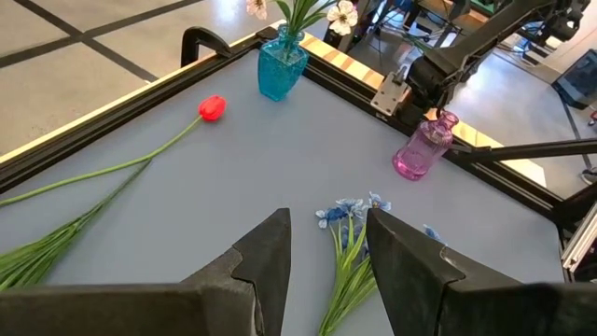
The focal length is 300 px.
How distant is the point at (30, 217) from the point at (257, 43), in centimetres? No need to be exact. approx 51 cm
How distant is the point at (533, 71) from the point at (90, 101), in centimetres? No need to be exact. approx 517 cm
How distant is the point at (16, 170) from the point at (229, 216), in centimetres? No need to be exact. approx 24 cm
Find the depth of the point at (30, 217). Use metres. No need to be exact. It's roughly 0.32 m from the lens.
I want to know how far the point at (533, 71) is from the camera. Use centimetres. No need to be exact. It's about 418 cm away.
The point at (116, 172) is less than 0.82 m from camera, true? Yep.
